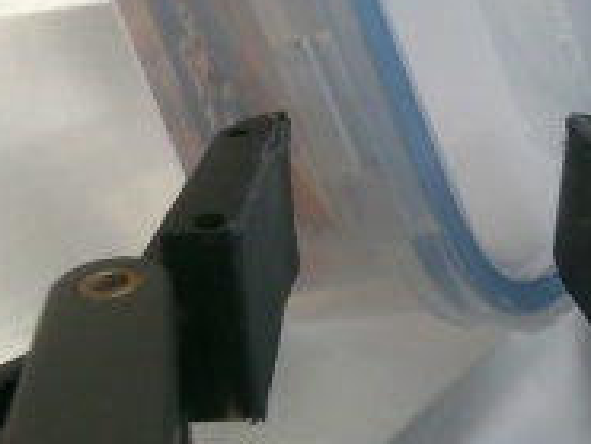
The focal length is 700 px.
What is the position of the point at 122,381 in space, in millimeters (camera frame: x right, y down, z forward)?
(-14, 13, 61)

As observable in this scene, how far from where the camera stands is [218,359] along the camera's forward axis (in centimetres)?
8.2

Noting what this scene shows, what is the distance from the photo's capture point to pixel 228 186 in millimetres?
87

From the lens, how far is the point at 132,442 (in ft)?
0.179

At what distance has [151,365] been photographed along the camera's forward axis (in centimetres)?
6.2

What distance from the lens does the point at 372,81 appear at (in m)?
0.099

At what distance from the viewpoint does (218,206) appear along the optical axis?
0.084 metres

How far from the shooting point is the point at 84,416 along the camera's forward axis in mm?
57

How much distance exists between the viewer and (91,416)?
57mm

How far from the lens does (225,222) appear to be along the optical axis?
8.0cm
